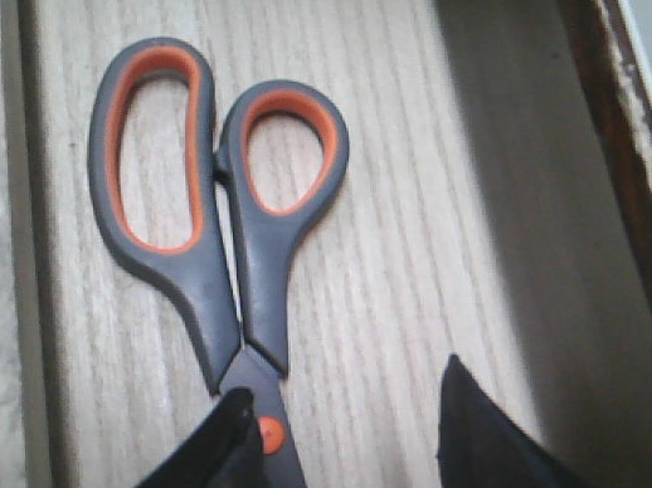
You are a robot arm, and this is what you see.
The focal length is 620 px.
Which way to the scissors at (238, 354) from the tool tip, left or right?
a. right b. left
b.
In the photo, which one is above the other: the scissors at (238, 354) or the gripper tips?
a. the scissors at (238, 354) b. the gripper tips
a.
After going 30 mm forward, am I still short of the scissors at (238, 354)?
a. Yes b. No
a.
